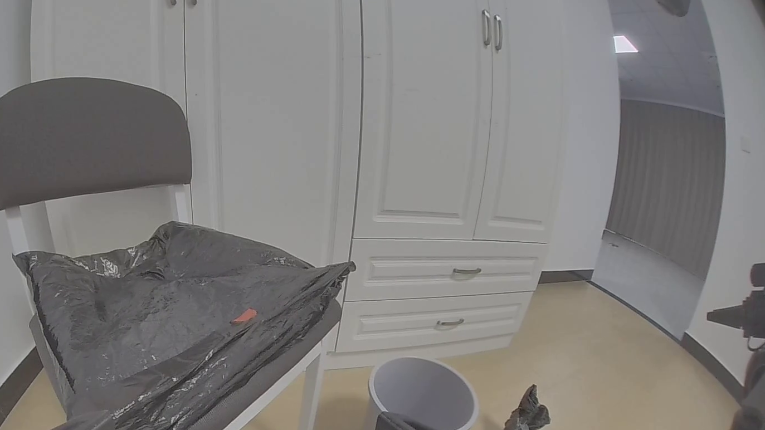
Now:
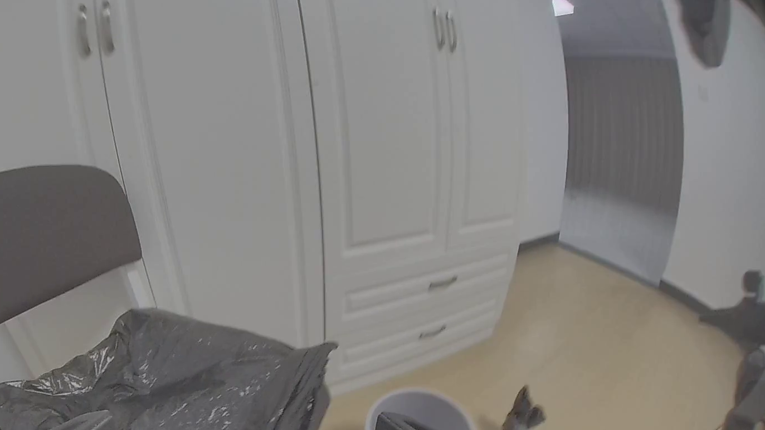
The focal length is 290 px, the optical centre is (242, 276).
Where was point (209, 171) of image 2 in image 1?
[263, 118]
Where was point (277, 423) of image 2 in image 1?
[289, 307]
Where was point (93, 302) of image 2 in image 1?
[137, 220]
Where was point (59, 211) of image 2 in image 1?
[130, 120]
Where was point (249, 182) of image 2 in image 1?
[296, 133]
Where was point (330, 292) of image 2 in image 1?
[356, 253]
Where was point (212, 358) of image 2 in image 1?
[239, 262]
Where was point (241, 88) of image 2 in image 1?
[301, 51]
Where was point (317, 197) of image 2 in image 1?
[356, 158]
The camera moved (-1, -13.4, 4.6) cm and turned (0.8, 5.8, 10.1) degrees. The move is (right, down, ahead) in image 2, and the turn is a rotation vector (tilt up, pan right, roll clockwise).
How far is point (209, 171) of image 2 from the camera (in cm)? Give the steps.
Match in image 1: (263, 118)
Lens distortion: too large to triangulate
Estimated depth ≈ 54.9 cm
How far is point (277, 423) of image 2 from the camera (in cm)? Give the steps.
Match in image 1: (289, 307)
Lens distortion: too large to triangulate
Estimated depth ≈ 30.0 cm
